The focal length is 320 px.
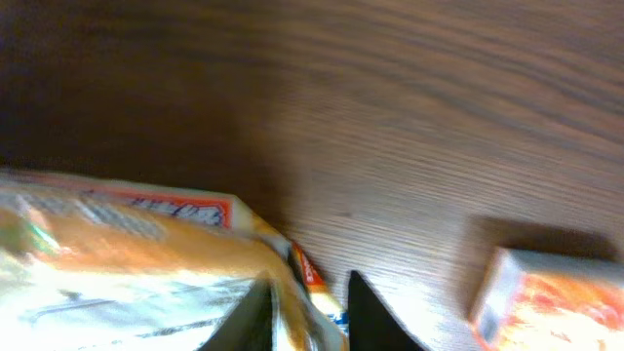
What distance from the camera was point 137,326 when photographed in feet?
0.444

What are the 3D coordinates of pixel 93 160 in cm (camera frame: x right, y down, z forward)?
(-9.7, -0.7, 13.9)

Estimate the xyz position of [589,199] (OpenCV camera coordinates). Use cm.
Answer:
(13.9, 1.2, 15.7)

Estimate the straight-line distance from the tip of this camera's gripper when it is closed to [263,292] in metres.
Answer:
0.021

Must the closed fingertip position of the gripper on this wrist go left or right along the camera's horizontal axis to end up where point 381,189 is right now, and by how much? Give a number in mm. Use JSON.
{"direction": "right", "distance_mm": 34}

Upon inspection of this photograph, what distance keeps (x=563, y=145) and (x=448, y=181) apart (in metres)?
0.056

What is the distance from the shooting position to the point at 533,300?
0.139 metres

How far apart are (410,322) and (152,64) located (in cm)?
17.9

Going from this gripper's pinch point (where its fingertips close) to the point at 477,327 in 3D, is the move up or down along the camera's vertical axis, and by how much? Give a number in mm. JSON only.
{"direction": "down", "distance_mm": 47}

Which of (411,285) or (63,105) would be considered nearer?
(63,105)

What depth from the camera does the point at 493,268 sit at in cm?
16.6

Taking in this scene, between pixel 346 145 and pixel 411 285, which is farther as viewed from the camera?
pixel 411 285

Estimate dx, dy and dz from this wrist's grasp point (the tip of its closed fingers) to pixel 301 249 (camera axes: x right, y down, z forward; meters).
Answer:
(-0.004, 0.002, 0.061)

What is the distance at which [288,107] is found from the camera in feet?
0.448

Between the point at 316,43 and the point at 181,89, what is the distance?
0.059 meters

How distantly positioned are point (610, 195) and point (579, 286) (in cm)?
5.4

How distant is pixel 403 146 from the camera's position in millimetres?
144

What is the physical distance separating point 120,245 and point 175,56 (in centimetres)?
7.7

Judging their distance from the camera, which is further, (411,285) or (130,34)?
(411,285)

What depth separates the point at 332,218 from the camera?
15.3 cm

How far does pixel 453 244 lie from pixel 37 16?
0.206 meters

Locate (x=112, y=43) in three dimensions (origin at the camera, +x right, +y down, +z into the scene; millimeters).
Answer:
(-80, -53, 125)

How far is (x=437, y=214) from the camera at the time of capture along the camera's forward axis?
0.508 ft

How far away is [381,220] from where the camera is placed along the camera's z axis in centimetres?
15.4

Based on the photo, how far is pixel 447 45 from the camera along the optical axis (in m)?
0.132
